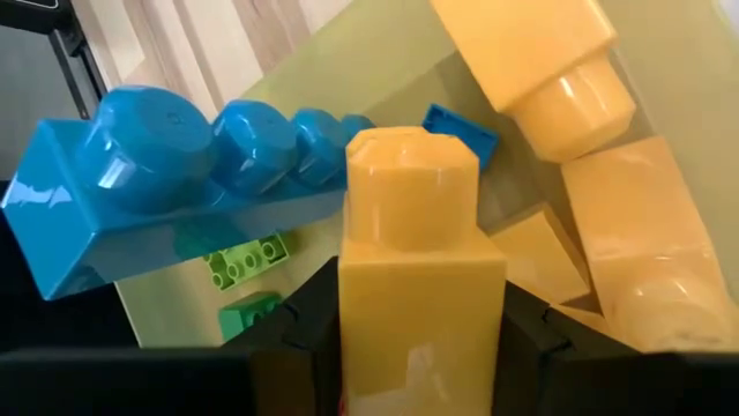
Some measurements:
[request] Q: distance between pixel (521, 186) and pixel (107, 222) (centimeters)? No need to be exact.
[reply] 15 cm.
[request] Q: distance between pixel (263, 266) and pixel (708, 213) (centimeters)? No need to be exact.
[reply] 20 cm.
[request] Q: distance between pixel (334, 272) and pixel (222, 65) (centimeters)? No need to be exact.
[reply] 19 cm.
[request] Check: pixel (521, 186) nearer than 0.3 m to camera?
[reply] Yes.
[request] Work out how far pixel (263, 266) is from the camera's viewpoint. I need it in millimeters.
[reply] 207 mm.
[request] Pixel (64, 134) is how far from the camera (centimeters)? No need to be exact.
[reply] 9 cm.
